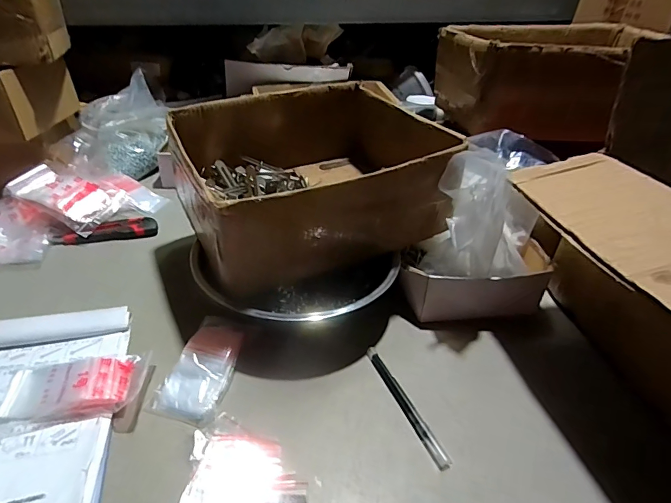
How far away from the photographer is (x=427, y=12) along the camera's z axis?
3.035 ft

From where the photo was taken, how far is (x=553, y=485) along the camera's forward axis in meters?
0.376

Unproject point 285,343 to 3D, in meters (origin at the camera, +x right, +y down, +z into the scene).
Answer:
(-0.062, 0.111, 0.504)

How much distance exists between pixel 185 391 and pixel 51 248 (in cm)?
35.8

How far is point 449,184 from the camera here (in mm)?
502

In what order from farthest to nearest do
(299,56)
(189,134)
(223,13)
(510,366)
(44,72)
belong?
(299,56)
(223,13)
(44,72)
(189,134)
(510,366)

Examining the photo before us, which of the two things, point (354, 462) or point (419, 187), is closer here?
point (354, 462)

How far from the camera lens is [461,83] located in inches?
28.02

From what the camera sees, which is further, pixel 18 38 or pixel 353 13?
pixel 353 13

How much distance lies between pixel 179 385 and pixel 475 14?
949 millimetres

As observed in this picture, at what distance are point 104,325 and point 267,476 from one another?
0.855 feet

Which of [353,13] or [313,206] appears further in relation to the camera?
[353,13]

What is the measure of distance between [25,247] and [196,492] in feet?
1.553

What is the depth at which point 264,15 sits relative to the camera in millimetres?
839

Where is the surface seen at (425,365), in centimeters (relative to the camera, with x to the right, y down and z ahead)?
(9.7, 12.6, 47.3)

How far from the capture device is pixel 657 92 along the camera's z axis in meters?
0.477

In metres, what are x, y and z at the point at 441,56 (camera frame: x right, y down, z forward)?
(0.183, -0.346, 0.771)

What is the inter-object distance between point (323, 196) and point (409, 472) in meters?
0.266

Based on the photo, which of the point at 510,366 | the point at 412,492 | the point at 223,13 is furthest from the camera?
the point at 223,13

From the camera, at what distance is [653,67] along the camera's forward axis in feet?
1.511

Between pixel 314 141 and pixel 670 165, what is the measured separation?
1.464ft

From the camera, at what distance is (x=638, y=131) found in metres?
0.490

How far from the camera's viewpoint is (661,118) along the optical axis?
1.616ft
